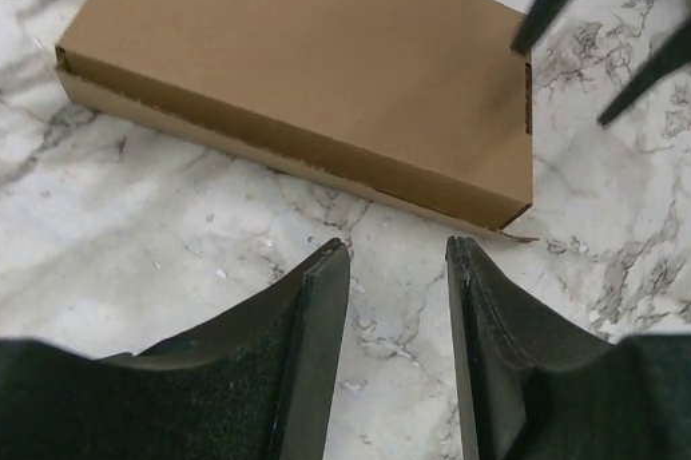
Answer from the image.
Operator: How far must I translate sideways so my jaws align with the thin brown rectangle @ (312,44), in mm?
Robot: 41mm to the left, approximately.
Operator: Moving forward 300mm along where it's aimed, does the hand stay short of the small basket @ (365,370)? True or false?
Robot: This image doesn't seem to have a small basket in it.
